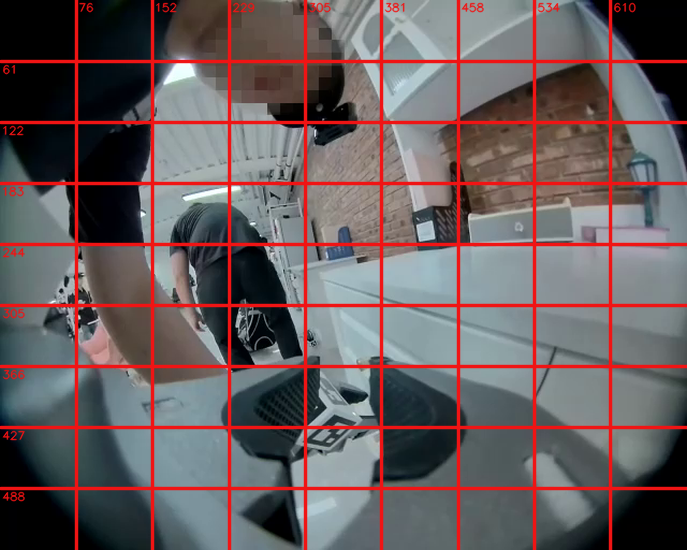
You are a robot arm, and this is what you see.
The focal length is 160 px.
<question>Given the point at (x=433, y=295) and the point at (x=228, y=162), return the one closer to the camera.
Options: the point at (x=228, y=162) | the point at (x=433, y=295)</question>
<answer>the point at (x=433, y=295)</answer>
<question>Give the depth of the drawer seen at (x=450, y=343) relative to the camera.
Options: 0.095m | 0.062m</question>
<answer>0.095m</answer>
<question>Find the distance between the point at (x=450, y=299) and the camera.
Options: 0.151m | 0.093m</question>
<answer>0.093m</answer>
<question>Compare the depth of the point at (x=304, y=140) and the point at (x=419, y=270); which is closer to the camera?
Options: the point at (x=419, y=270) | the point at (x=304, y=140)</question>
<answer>the point at (x=419, y=270)</answer>
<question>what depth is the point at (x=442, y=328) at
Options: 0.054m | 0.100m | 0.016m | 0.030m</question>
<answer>0.100m</answer>
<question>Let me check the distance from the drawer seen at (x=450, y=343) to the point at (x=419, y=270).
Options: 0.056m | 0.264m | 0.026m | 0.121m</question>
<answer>0.121m</answer>
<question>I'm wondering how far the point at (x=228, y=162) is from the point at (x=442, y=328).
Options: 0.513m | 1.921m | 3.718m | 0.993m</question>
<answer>3.718m</answer>
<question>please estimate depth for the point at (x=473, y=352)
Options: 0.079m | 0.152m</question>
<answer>0.079m</answer>
